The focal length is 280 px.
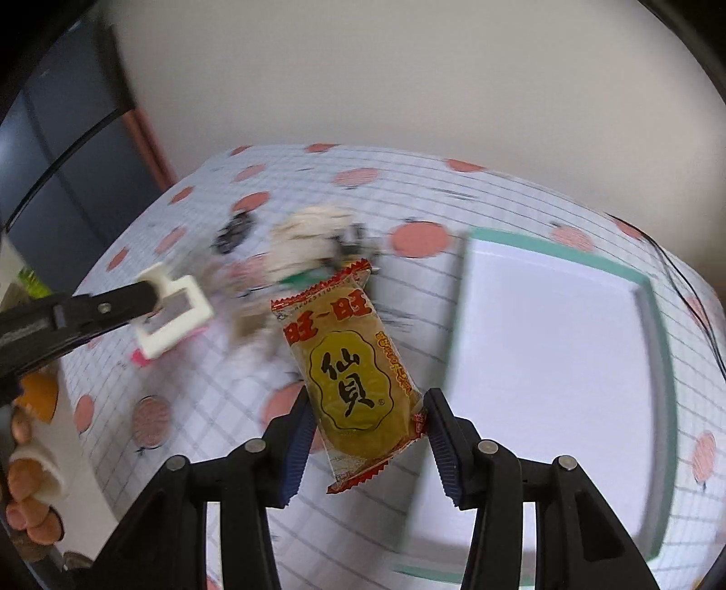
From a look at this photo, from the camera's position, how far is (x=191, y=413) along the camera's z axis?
214mm

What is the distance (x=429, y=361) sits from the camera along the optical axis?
21.6 centimetres

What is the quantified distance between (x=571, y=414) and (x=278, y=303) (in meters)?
0.224

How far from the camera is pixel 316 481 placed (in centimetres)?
17.5

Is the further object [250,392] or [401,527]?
[250,392]

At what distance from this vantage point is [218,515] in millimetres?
160

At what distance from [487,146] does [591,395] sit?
420 mm

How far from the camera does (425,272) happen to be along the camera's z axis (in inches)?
10.52

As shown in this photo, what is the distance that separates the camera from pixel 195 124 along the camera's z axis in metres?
0.711

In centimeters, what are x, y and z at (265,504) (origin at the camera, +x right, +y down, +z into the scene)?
(-2.9, 5.2, 6.2)

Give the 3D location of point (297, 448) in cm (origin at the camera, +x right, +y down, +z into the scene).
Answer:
(-2.3, 4.2, 8.2)

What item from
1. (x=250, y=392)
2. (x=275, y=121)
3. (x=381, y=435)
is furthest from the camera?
(x=275, y=121)

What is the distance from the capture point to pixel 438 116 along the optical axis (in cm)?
38.4

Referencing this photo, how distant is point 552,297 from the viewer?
0.228 metres

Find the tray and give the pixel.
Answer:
[658, 318]

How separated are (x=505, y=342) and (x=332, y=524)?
194mm

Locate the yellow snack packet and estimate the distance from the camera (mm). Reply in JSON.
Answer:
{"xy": [352, 368], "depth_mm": 107}

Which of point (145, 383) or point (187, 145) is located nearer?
point (145, 383)

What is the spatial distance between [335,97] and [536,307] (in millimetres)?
546
